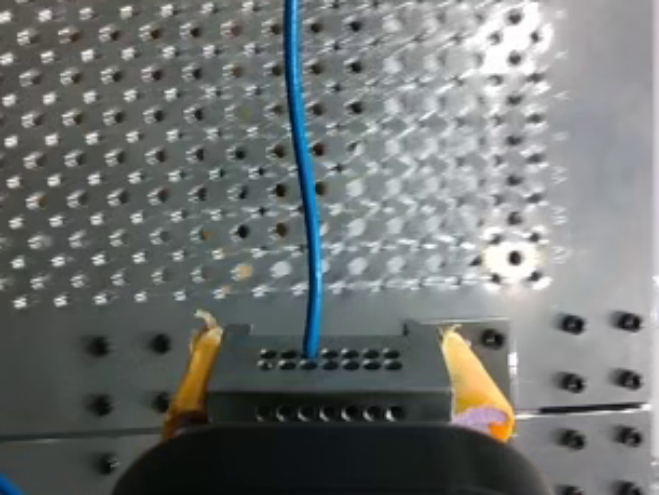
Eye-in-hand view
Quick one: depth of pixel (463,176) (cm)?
33.3 cm

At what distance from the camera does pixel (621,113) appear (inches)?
13.2 in

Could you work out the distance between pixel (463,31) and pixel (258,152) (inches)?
4.7 in

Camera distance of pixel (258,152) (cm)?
32.9 cm

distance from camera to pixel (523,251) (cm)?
33.5 cm

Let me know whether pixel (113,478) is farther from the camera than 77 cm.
No

